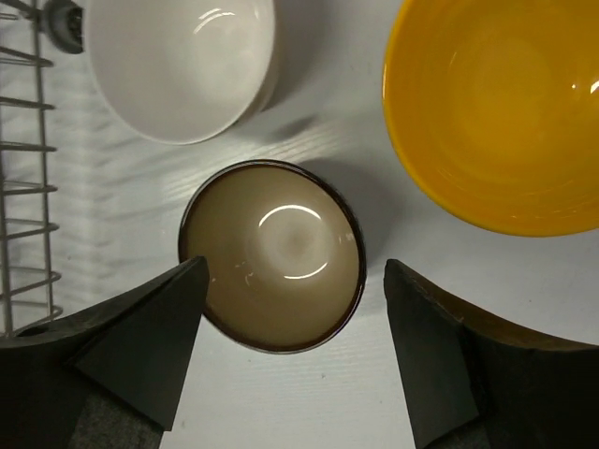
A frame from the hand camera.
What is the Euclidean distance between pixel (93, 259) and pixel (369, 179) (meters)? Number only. 0.25
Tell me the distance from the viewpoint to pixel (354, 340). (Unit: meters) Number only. 0.26
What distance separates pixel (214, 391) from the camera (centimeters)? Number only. 31
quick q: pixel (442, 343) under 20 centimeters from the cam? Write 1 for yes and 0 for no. 1
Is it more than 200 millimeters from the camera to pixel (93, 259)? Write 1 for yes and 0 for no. 1
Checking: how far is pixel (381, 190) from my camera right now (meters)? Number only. 0.24
